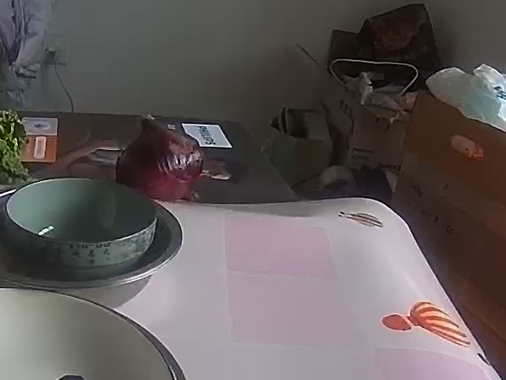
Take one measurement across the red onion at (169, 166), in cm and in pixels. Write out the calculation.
Actual size ≈ 8.6 cm
Endpoints: (128, 146), (194, 179)
Size in pixels = √((194 − 128)² + (179 − 146)²) = 74 px
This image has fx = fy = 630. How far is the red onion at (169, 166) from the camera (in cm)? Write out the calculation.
Distance = focal length × actual size / size in pixels = 630 × 8.6 / 74 = 73.2 cm
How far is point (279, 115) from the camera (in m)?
1.878
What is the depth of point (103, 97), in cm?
191.6
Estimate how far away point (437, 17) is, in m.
1.801
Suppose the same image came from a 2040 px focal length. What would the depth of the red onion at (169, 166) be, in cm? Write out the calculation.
Distance = focal length × actual size / size in pixels = 2040 × 8.6 / 74 = 237.1 cm
